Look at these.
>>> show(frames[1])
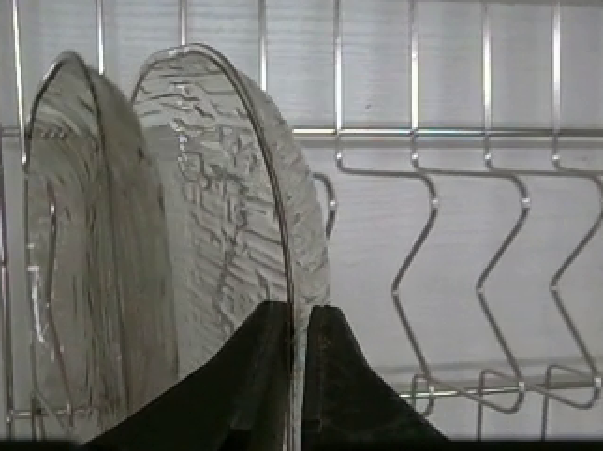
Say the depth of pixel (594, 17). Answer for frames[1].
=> 32 centimeters
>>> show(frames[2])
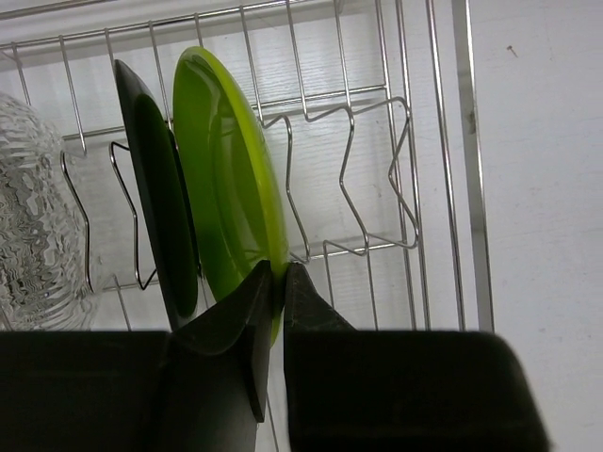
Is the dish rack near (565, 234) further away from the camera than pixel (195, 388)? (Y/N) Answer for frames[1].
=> Y
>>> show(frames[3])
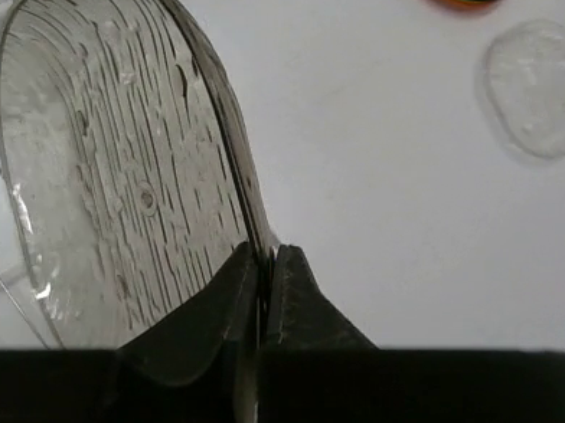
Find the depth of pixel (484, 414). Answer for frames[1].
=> 33 centimeters
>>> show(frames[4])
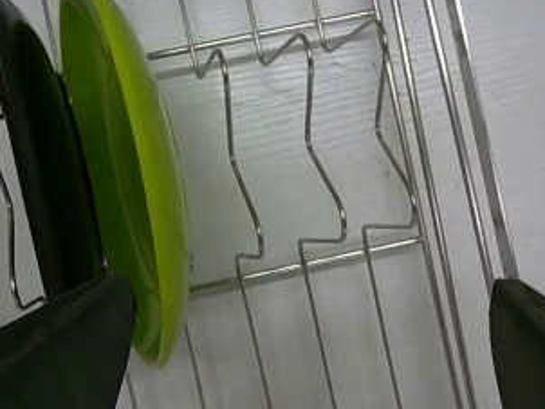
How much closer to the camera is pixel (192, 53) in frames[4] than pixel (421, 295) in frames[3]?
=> 18 centimeters
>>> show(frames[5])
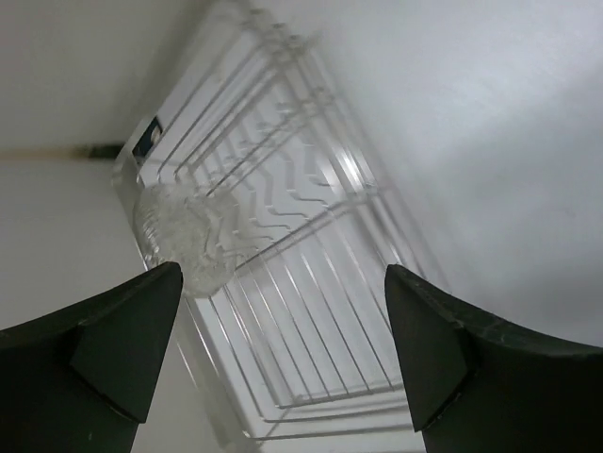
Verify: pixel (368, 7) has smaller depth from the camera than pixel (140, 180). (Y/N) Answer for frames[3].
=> N
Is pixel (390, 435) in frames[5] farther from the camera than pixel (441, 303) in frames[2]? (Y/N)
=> Y
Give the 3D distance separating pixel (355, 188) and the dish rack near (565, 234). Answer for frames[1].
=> 10 centimeters
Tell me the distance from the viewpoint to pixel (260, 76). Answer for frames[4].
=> 35 centimeters
